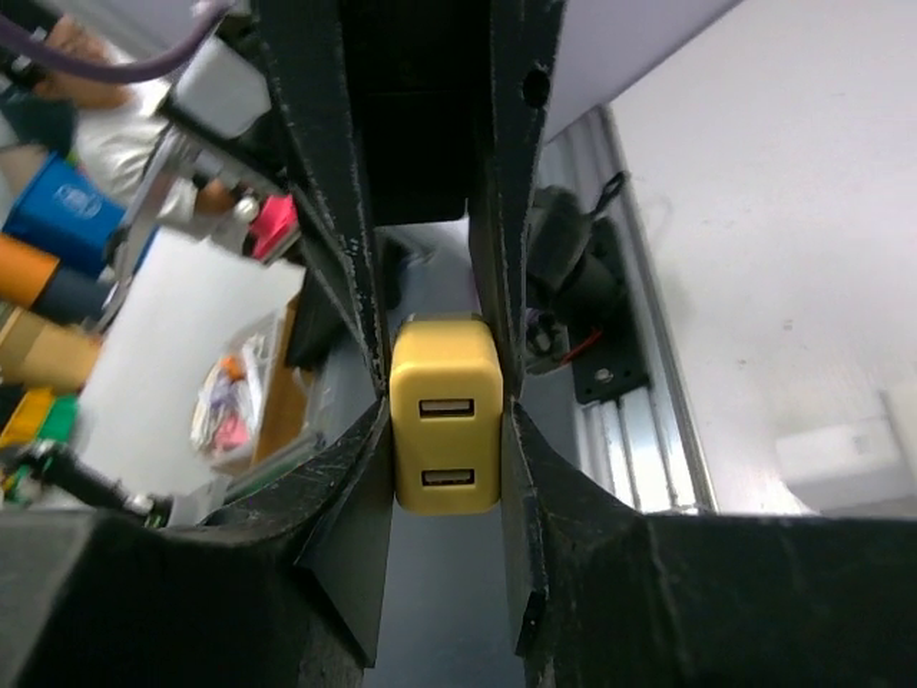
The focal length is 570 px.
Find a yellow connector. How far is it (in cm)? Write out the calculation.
Pixel: (447, 379)
Endpoints: (391, 414), (500, 414)
Size in pixels = 500 - 391 = 109 px
Actual size ~ 2.5 cm
Depth = focal length * actual size / size in pixels = 570 * 2.5 / 109 = 13.1 cm
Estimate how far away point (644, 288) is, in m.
0.51
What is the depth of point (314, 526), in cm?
6.9
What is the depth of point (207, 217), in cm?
136.2
